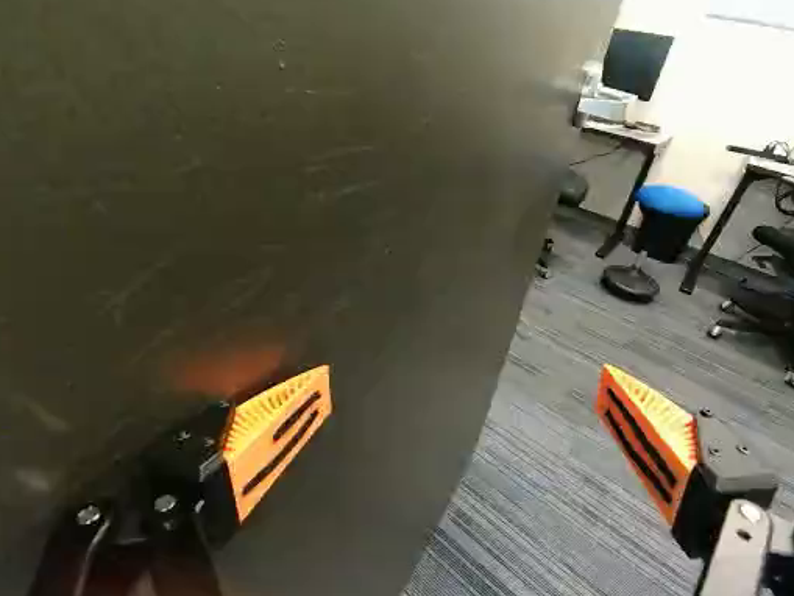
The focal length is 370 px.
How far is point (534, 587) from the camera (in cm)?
87.3
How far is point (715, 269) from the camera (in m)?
2.604
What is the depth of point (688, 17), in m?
2.244
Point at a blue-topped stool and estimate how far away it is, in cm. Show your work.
Pixel: (673, 212)
Opposite edges: (615, 294), (682, 189)
Span in the image = sqrt((682 - 615)^2 + (294 - 189)^2) = 125 px
Physical span: about 61.8 cm
Distance = focal length * physical span / span in the image = 370 * 61.8 / 125 = 182.9 cm
